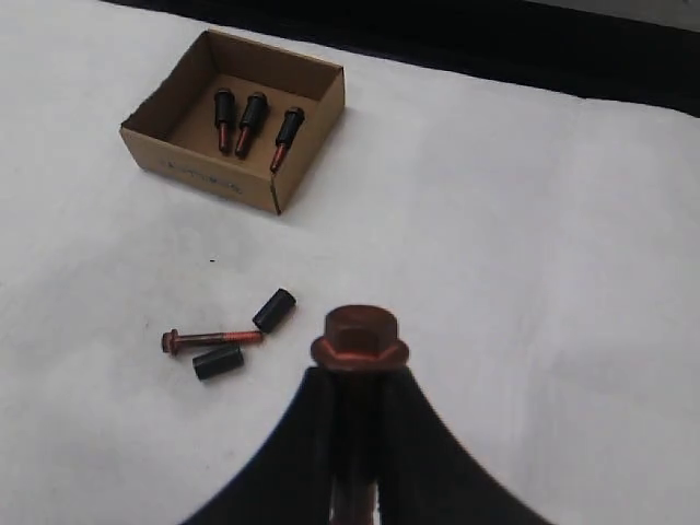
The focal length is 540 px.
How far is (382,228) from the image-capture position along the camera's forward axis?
1.542ft

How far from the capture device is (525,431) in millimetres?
381

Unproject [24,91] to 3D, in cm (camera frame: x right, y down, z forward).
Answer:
(-34.7, -15.5, 56.7)

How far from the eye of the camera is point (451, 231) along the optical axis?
466 millimetres

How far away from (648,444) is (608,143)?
272mm

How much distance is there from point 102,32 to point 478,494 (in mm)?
677

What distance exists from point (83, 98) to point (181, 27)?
0.137 m

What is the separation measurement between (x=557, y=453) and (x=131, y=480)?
0.294 m

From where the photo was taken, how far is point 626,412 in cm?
38.5

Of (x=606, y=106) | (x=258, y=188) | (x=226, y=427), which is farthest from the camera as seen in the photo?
(x=606, y=106)

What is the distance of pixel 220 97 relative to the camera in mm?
536

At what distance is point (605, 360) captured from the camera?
0.405 meters

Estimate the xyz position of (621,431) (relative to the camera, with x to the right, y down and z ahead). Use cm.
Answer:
(18.8, 13.5, 37.9)

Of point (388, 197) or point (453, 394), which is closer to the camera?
point (453, 394)

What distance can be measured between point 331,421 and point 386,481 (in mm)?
19

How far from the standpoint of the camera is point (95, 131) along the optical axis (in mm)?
536

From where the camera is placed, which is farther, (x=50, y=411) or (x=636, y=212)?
(x=636, y=212)

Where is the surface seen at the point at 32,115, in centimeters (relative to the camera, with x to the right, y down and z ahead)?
(-32.8, -12.5, 54.9)

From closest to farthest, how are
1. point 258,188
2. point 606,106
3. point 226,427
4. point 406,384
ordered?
1. point 406,384
2. point 226,427
3. point 258,188
4. point 606,106

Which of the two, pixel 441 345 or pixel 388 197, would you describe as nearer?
pixel 441 345

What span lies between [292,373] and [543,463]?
0.187 meters

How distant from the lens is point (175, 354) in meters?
0.416

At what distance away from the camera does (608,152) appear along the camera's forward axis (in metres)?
0.504
